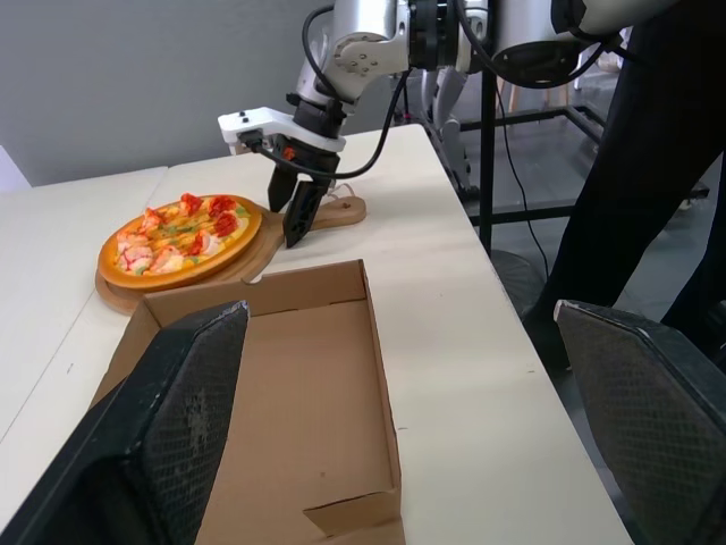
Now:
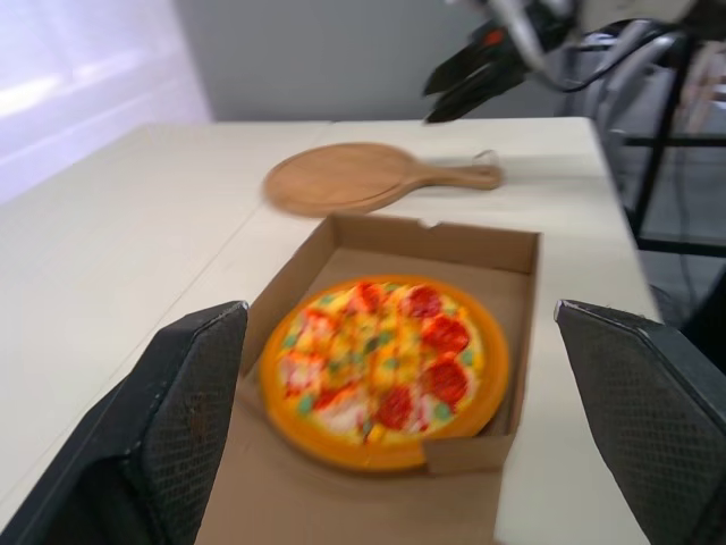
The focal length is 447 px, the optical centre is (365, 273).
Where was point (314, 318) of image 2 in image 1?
hidden
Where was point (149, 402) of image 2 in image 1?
on the gripper
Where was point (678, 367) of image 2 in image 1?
on the gripper
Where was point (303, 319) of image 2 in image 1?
hidden
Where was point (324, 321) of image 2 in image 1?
hidden
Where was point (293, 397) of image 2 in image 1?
hidden
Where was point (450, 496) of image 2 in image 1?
out of view
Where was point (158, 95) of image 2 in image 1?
out of view
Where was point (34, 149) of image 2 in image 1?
out of view
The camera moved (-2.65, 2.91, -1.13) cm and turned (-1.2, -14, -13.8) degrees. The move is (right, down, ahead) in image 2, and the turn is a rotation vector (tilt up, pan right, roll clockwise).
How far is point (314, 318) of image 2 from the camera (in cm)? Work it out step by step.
Same point in image 1: hidden, so can't triangulate
Estimated depth ≈ 32.4 cm
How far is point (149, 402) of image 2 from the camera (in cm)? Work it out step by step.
Same point in image 1: it moves with the camera, so can't triangulate
Estimated depth ≈ 6.1 cm
